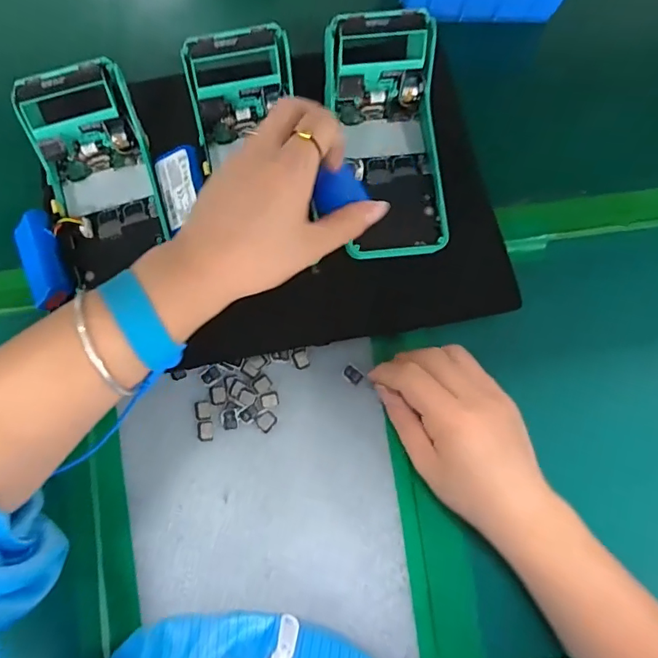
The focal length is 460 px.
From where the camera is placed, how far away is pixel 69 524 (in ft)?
1.050

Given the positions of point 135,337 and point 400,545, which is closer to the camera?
point 135,337

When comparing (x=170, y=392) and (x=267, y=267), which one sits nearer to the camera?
(x=267, y=267)

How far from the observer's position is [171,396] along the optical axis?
0.336 metres

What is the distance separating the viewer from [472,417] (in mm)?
296

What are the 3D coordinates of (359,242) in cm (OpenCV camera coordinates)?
(2.0, -6.2, 33.9)

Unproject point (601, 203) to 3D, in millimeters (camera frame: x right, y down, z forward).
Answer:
(210, -99, 391)

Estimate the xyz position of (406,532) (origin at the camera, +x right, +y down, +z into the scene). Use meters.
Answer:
(0.051, 0.142, 0.338)

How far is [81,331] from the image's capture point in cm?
22.8

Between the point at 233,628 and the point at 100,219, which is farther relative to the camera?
the point at 100,219

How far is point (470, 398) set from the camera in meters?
0.301

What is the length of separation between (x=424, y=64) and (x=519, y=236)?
0.503ft

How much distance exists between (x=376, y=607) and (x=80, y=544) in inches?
8.37

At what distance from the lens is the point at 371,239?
0.342 meters

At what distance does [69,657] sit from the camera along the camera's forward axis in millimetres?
297

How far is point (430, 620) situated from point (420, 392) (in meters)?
0.161

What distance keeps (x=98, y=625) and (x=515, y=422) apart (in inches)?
12.07

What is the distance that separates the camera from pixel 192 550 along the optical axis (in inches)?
12.48

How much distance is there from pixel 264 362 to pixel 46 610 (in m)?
0.231

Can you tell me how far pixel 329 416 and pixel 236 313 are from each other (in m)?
0.107

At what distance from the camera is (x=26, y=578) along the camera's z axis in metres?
0.214
